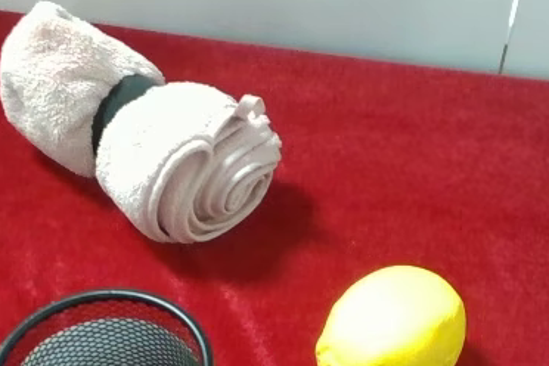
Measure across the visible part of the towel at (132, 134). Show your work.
Real span: about 17.3 cm
Opposite edges: (1, 74), (263, 195)
Apparent span = sqrt((263 - 1)^2 + (195 - 74)^2) = 289 px
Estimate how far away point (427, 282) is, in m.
0.439
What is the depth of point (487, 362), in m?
0.474
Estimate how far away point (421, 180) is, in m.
0.575
